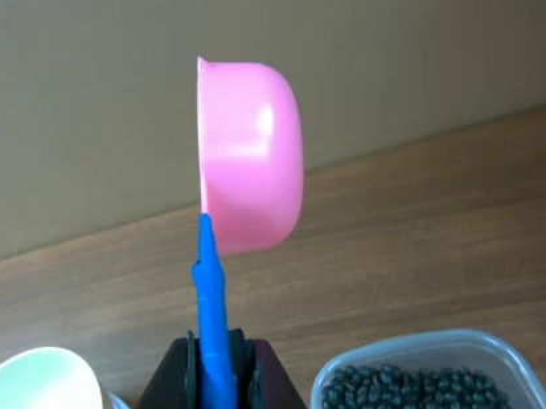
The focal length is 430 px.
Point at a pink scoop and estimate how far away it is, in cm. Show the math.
Position in the image: (247, 113)
Opposite edges: (246, 64), (255, 249)
Apparent span = sqrt((255 - 246)^2 + (249 - 64)^2) = 185 px
Physical span ≈ 6.0 cm
Depth = focal length * physical span / apparent span = 430 * 6.0 / 185 = 13.9 cm
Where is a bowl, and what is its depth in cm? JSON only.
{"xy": [454, 348], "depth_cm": 33.7}
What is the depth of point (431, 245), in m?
0.470
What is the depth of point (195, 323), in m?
0.498
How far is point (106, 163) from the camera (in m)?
0.572
